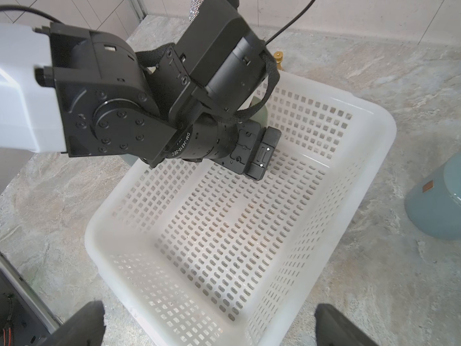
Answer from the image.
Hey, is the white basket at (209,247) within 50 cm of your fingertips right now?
yes
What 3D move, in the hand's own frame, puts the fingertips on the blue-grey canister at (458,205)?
right by 26.2 cm / down by 3.4 cm / forward by 13.8 cm
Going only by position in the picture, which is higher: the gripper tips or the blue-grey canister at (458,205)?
the blue-grey canister at (458,205)
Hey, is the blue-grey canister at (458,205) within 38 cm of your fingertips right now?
yes
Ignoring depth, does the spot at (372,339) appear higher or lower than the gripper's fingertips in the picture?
lower
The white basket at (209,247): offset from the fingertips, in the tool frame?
left by 0.1 cm / down by 15.6 cm / forward by 21.2 cm
